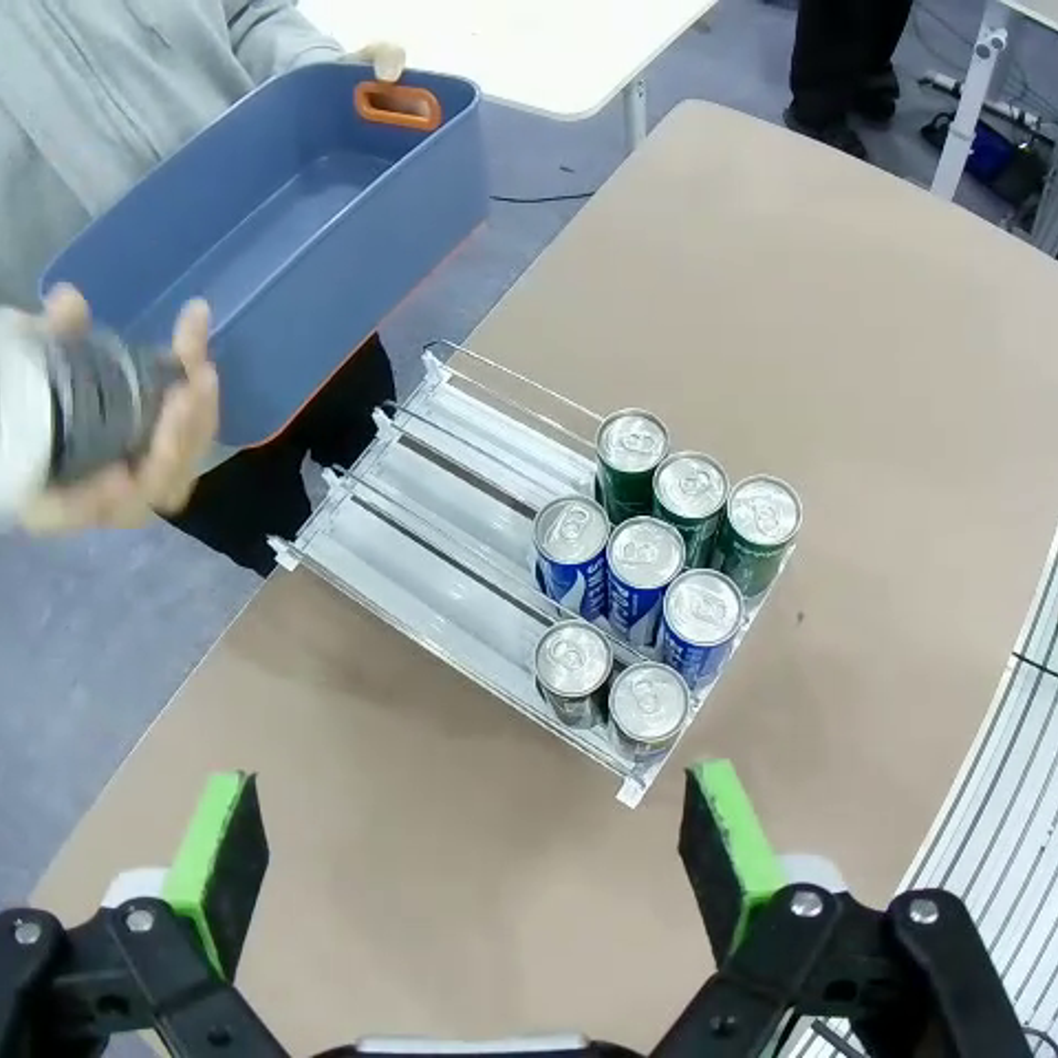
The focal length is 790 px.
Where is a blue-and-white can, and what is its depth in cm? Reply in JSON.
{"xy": [704, 607], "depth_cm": 48.9}
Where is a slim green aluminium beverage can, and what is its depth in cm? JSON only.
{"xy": [631, 446], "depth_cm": 54.5}
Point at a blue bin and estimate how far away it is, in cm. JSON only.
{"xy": [307, 159], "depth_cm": 58.5}
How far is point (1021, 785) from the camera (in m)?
0.637
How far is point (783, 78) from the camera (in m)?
2.170
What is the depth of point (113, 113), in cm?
47.7
